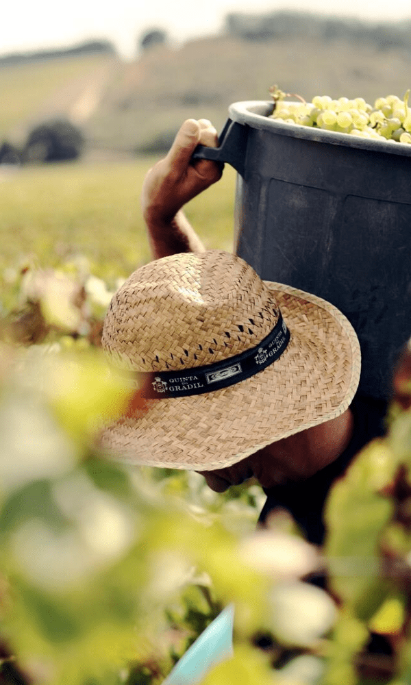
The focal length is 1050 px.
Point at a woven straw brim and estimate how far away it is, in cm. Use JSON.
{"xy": [253, 398], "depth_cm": 118.3}
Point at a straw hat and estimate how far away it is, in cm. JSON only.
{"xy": [222, 361], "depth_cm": 118.3}
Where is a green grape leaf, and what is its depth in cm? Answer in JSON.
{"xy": [359, 518], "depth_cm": 70.9}
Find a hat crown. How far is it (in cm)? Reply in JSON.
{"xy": [188, 313], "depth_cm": 116.7}
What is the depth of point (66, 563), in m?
0.596
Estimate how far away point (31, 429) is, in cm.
60.6
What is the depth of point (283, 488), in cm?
131.2
